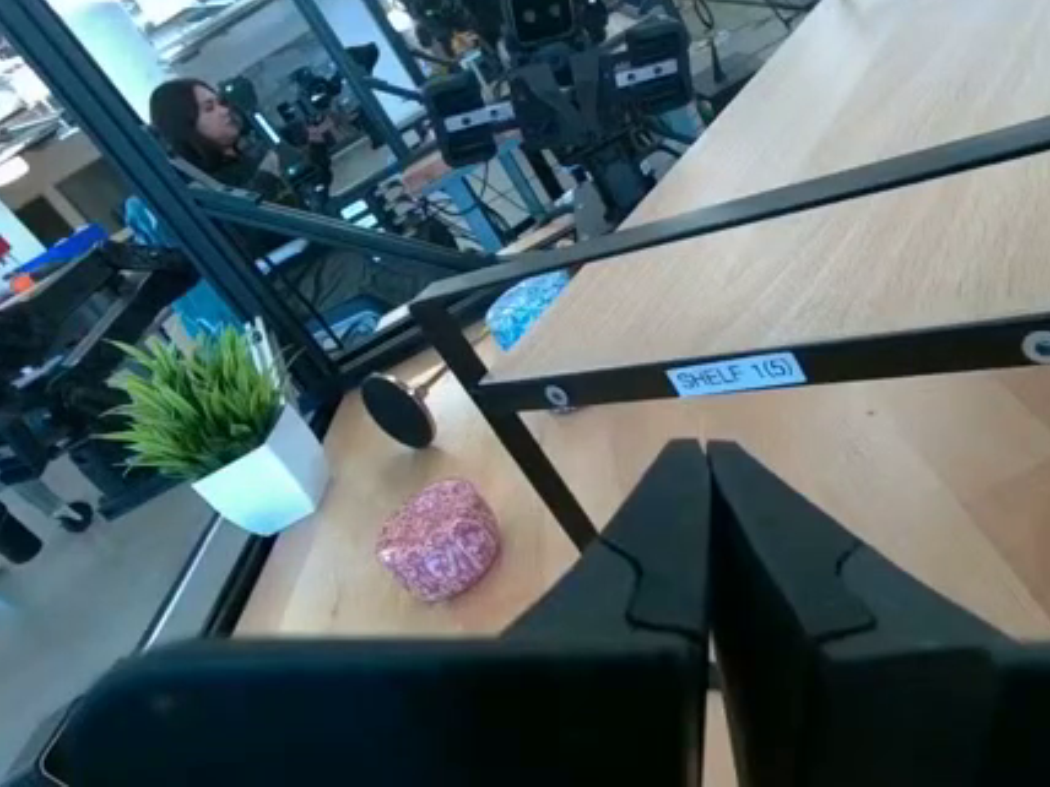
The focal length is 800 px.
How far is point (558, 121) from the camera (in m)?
0.57
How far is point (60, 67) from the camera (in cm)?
64.5
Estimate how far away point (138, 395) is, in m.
0.55
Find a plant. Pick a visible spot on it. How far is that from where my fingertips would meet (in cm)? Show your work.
Where the fingertips would meet: pixel (711, 476), depth ≈ 10.9 cm
Plant: pixel (204, 405), depth ≈ 54.9 cm
Forward = object depth - fingertip depth = 54.9 - 10.9 = 44.0 cm
Right of the fingertips ≈ -30.8 cm
Down from the fingertips ≈ 2.6 cm
Total distance = √(forward² + right² + down²) = √(44.0² + (-30.8)² + 2.6²) = 53.8 cm
